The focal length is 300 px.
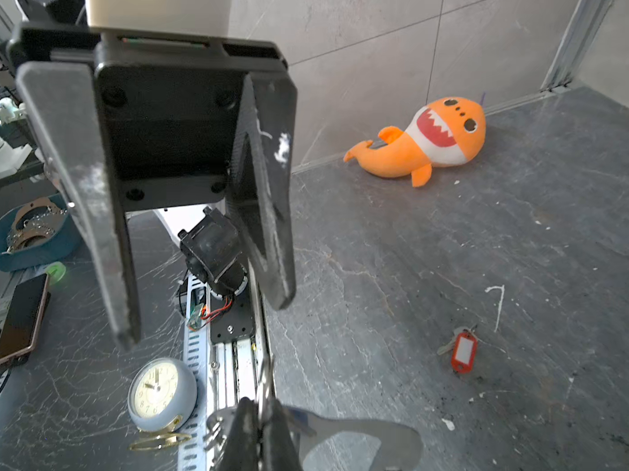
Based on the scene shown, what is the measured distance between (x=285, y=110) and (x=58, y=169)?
76 mm

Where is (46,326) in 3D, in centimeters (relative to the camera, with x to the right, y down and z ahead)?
(-50.7, 16.2, 49.0)

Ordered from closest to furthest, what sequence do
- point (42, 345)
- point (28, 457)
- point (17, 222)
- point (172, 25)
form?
point (172, 25)
point (28, 457)
point (42, 345)
point (17, 222)

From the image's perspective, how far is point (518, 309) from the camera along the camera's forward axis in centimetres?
44.2

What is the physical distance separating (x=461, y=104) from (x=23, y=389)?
2.838ft

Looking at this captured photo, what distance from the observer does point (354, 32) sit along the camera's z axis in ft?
1.965

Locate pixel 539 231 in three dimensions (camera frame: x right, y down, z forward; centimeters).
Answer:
(32.2, -0.5, 51.3)

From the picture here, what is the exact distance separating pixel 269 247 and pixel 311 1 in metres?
0.589

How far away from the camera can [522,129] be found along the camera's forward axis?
66.1 centimetres

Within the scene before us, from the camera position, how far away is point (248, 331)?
444 millimetres

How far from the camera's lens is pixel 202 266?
1.285ft

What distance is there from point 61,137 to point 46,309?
0.657 metres

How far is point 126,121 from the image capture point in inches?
4.05

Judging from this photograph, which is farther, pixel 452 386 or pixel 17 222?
pixel 17 222

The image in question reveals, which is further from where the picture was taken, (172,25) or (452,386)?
(452,386)

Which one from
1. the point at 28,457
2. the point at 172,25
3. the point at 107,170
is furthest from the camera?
the point at 28,457

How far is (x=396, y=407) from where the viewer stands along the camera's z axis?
0.380m

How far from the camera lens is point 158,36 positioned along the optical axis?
0.104 m

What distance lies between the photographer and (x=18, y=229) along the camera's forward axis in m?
0.620

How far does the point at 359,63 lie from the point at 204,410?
0.649 meters

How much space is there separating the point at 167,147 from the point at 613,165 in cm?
69.8

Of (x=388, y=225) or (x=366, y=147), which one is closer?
(x=388, y=225)

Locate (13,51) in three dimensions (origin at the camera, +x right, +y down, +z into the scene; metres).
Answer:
(-0.096, -0.056, 0.082)
